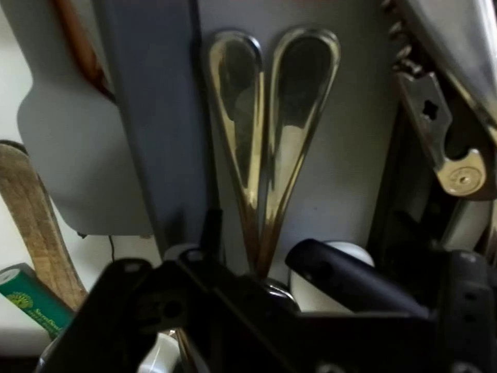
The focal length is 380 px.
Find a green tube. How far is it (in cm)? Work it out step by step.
Location: (31, 297)
Endpoints: (22, 310), (44, 286)
Size in pixels = sqrt((44 - 22)^2 + (310 - 286)^2) = 33 px
Physical size ≈ 2.1 cm
Depth = focal length * physical size / size in pixels = 380 * 2.1 / 33 = 24.2 cm
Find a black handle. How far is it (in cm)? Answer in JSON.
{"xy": [349, 280], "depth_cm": 19.1}
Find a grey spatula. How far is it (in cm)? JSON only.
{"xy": [75, 156], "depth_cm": 17.8}
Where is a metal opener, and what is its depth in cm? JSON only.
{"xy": [463, 176], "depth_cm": 15.1}
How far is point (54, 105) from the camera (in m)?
0.163
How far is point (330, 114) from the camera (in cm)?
16.6
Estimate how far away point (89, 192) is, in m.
0.190
